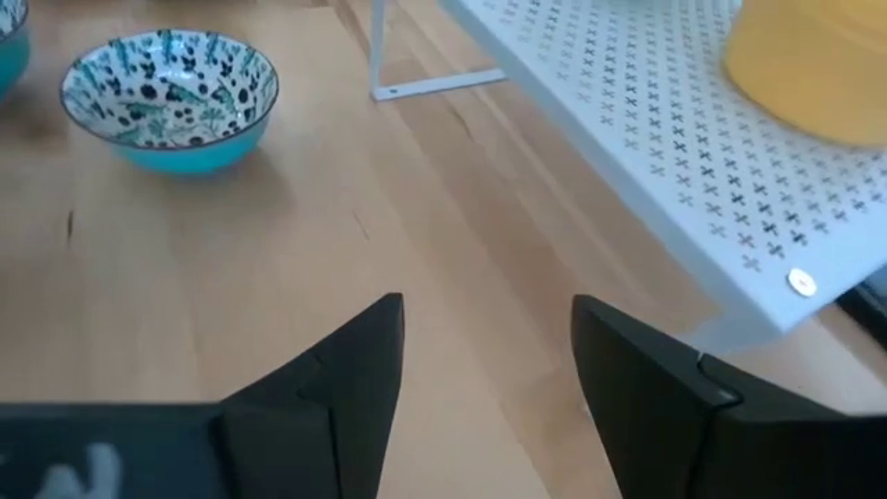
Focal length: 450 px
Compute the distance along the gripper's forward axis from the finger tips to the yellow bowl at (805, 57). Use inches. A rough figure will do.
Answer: ~5 in
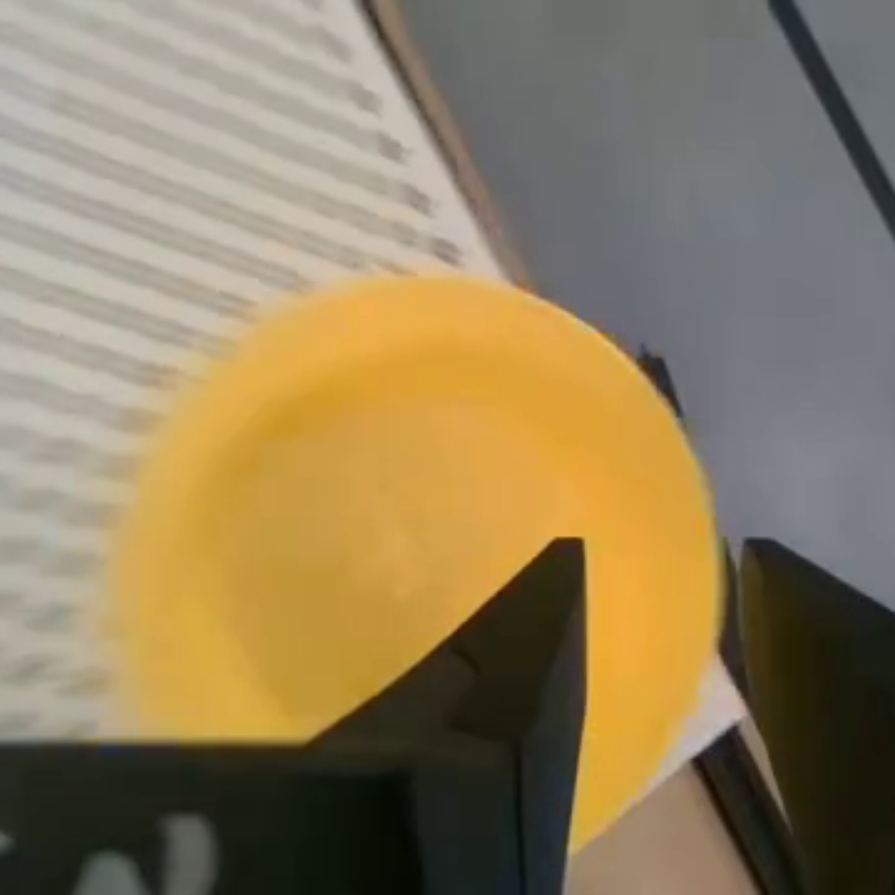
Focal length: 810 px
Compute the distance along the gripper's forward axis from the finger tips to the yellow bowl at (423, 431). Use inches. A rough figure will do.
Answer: ~4 in
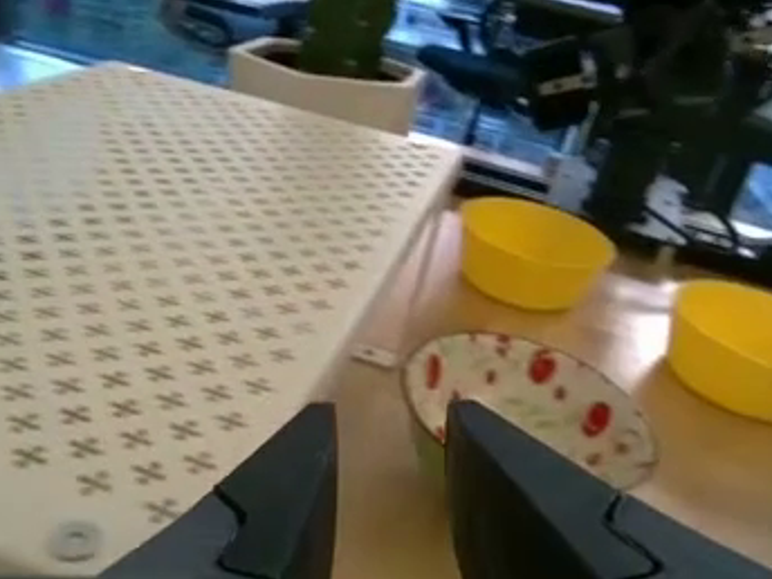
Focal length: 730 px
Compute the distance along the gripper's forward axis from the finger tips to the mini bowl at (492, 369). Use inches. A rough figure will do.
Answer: ~10 in
